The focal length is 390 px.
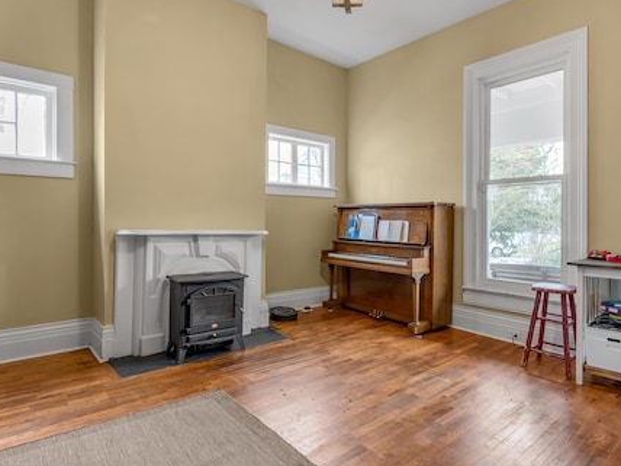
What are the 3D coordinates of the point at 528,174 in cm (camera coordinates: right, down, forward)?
(202, -53, 341)

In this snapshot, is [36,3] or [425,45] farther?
[425,45]

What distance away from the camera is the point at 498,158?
366 cm

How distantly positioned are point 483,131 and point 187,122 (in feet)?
9.22

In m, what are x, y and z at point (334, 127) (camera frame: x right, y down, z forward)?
(0.35, -1.41, 5.24)

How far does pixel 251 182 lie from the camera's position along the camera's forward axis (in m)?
4.01

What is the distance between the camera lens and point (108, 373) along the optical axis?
2.95m

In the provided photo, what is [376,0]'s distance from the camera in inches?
144

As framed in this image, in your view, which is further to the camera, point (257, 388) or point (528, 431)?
point (257, 388)

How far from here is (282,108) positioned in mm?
4776

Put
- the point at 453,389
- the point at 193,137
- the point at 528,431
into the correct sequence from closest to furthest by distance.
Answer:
the point at 528,431
the point at 453,389
the point at 193,137

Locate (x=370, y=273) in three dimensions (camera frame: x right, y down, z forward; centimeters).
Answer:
(73, 48, 453)

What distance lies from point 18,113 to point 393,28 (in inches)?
138

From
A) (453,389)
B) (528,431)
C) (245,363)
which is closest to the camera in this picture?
(528,431)

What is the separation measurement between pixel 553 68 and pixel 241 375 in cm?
360

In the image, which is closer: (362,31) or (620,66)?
(620,66)

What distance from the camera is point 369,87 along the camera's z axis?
4980mm

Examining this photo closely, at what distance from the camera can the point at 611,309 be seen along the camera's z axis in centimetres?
251

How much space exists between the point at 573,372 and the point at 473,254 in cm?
138

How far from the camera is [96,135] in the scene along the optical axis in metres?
3.47

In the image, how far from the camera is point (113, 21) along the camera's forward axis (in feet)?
10.7

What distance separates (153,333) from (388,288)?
2.33 meters

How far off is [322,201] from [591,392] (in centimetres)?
352
